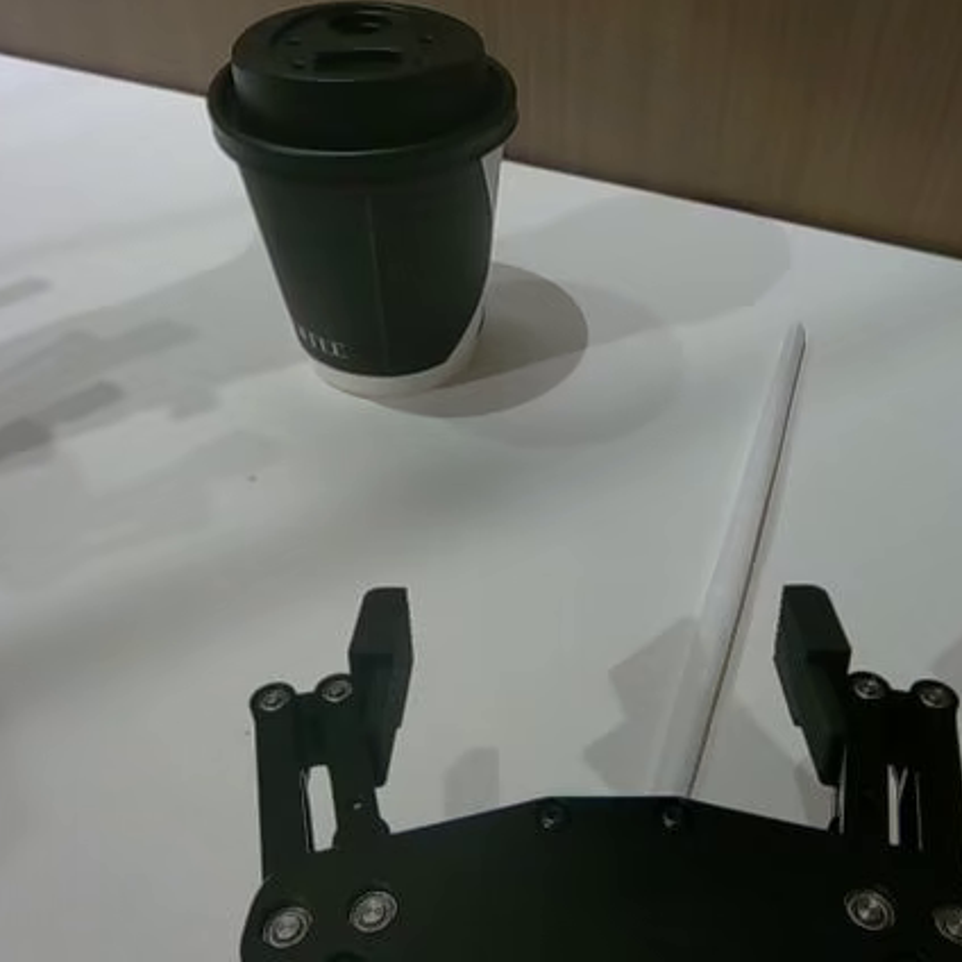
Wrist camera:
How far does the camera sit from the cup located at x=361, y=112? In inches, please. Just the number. 9.0
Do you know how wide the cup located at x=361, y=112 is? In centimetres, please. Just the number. 7.5
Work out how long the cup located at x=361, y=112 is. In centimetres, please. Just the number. 11.9
